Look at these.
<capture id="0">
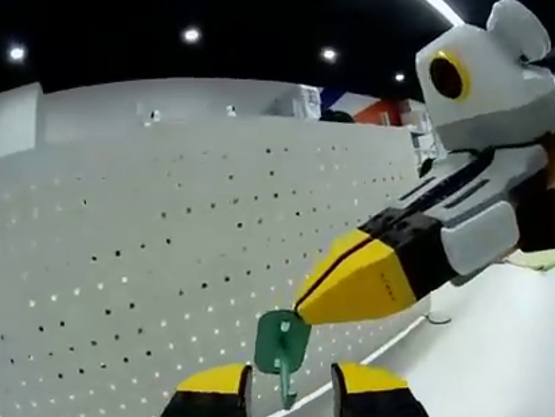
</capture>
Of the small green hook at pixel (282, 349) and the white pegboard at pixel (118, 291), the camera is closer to the small green hook.
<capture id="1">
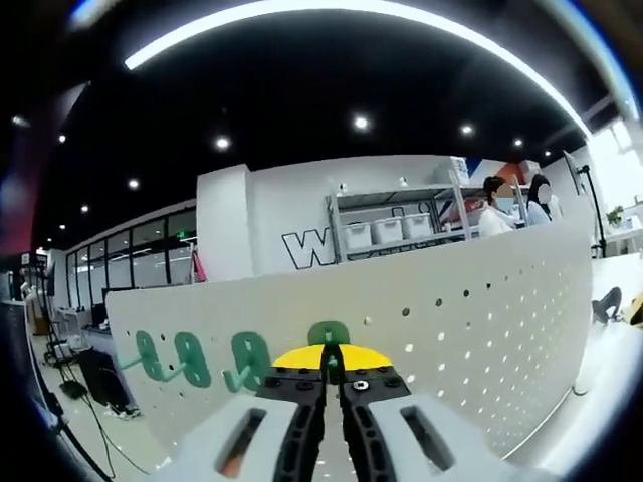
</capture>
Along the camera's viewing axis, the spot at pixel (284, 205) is 261.0 cm out.
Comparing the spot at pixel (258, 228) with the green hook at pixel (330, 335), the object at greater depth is the spot at pixel (258, 228).
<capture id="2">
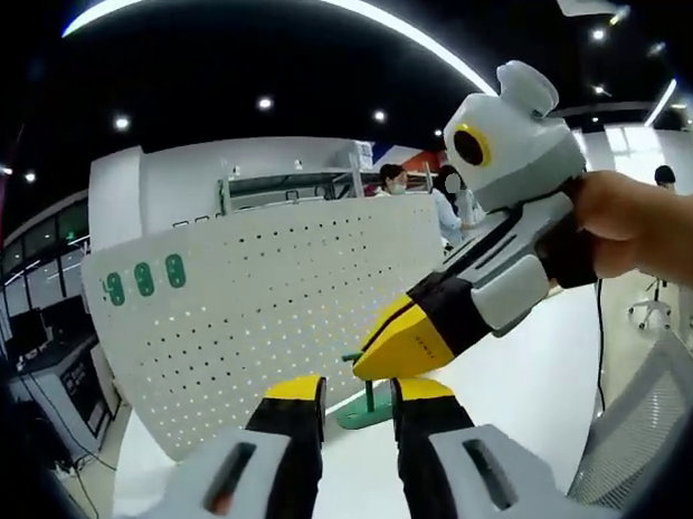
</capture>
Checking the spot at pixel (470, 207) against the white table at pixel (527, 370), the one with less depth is the white table at pixel (527, 370).
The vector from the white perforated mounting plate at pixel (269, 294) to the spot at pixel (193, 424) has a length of 26.0 cm.
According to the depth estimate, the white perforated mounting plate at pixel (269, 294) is 33.0 cm from the camera.
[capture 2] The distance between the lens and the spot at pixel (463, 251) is 12.8 cm.
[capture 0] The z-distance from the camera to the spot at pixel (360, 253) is 11.1 cm.
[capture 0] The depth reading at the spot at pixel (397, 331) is 43.4 cm.
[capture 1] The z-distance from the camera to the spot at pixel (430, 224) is 269.3 cm.
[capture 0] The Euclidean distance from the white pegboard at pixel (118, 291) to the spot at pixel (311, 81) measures 395.6 cm.
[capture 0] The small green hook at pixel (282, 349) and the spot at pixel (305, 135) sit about 28.5 cm from each other.
